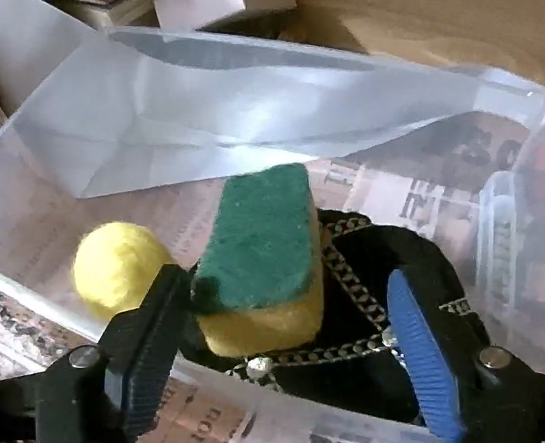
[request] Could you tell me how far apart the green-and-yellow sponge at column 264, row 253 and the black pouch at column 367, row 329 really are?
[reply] Approximately 0.046 meters.
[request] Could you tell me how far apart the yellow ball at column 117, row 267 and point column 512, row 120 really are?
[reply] Approximately 0.198 meters.
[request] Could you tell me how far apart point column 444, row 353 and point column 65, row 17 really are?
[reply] Approximately 0.285 meters.
